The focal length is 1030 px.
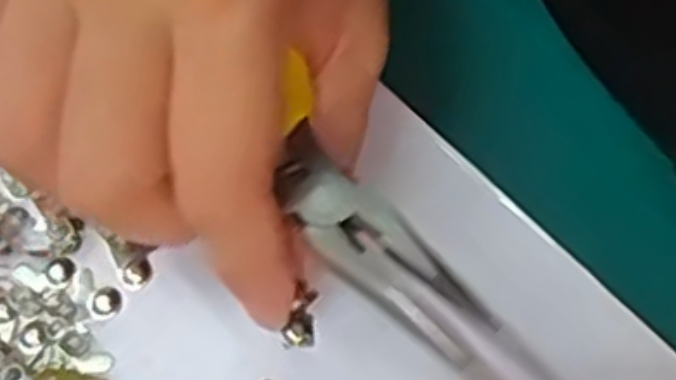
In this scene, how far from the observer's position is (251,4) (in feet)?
0.65

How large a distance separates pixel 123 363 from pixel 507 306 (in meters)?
0.09

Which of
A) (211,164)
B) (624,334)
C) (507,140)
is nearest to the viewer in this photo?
(211,164)

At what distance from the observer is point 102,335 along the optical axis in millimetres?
248

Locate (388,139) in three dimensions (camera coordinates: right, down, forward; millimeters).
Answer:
(12, -13, 251)

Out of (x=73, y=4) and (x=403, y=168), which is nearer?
(x=73, y=4)

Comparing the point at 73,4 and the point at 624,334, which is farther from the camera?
the point at 624,334

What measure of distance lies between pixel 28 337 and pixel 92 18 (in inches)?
3.31

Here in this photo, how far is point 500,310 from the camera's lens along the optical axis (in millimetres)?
240

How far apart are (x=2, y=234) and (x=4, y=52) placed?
0.194 ft

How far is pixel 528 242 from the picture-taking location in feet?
0.82

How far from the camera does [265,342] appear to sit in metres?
0.24

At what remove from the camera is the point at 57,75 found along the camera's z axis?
0.21 m

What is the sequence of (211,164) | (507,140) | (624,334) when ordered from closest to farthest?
(211,164)
(624,334)
(507,140)

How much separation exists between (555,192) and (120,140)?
5.02 inches

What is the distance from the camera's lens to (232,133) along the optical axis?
20.4 cm

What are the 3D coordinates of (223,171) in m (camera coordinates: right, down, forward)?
(-0.022, -0.004, 0.206)

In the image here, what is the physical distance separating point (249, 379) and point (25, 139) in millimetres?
74

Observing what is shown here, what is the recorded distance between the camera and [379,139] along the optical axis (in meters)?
0.25

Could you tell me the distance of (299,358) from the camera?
0.795 feet

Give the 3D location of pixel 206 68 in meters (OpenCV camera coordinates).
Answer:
(-0.025, -0.024, 0.199)

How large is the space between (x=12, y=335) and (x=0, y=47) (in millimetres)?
72

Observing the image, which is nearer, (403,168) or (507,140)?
(403,168)
